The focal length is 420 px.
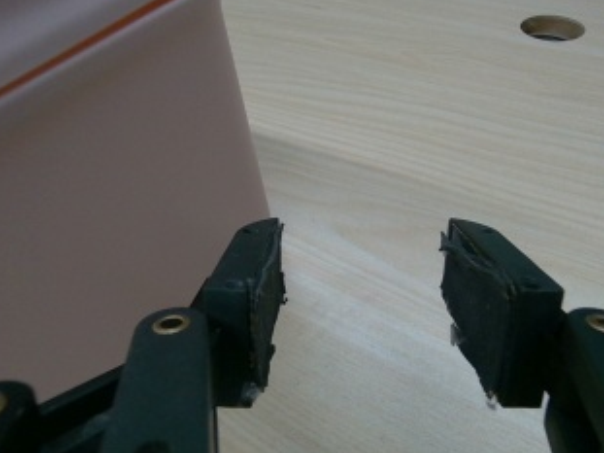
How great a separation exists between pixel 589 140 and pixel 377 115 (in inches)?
5.15

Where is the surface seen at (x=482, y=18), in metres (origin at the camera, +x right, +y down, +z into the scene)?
(0.161, -0.185, 0.363)

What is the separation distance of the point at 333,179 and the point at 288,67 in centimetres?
14.0

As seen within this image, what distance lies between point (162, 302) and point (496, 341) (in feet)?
0.406

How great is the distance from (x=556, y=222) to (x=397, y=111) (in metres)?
0.127

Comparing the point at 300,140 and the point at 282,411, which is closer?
the point at 282,411

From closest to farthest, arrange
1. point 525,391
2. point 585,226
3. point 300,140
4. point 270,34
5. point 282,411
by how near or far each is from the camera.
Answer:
point 525,391 < point 282,411 < point 585,226 < point 300,140 < point 270,34

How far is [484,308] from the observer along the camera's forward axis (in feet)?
0.256

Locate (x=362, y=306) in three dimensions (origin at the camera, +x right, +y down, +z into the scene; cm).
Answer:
(2.8, 3.6, 19.1)

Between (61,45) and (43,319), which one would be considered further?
(43,319)

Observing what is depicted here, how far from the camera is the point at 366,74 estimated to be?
0.321 metres

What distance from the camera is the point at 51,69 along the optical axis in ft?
0.322

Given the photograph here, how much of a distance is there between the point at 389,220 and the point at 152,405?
18.2 cm

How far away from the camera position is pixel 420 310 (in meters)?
0.185

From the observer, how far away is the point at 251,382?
76 millimetres

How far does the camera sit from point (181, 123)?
13.8 centimetres

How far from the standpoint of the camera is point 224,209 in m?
0.175

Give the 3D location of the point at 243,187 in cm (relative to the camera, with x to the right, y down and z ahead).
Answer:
(-2.4, -1.7, 18.1)

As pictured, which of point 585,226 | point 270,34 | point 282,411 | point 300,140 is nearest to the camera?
point 282,411

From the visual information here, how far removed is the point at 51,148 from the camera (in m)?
0.106

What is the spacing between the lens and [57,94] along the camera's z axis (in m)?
0.102

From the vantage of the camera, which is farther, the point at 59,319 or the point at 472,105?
the point at 472,105

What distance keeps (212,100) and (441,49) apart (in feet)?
0.840
